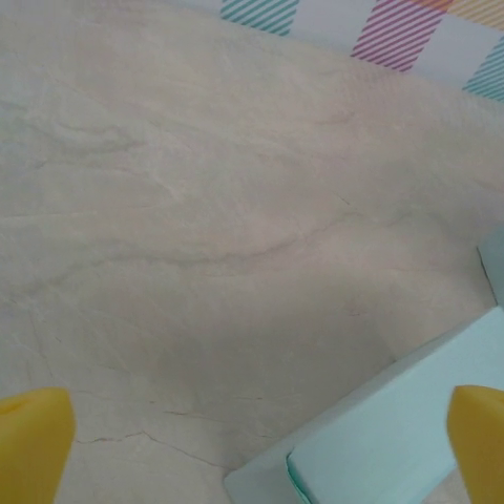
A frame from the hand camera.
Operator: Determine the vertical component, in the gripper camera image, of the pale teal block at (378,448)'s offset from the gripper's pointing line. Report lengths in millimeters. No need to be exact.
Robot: down 68 mm
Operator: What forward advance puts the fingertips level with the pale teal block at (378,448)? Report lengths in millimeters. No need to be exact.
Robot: about 43 mm
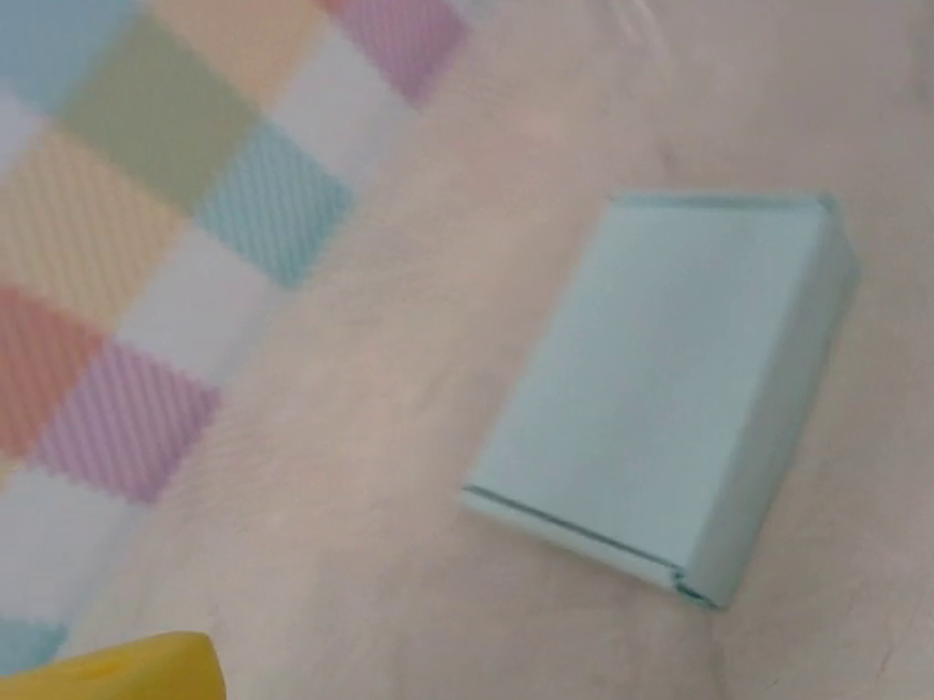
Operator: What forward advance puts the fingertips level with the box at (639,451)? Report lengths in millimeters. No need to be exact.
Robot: about 154 mm
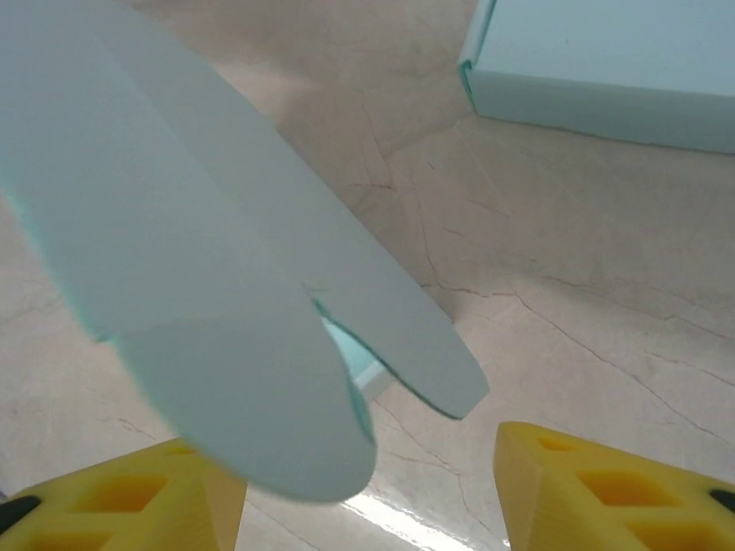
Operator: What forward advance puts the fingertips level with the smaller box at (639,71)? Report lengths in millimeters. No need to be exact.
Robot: about 108 mm
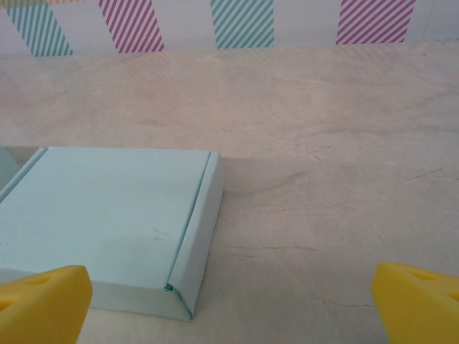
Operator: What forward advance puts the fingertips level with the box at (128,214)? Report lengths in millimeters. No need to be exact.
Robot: about 75 mm
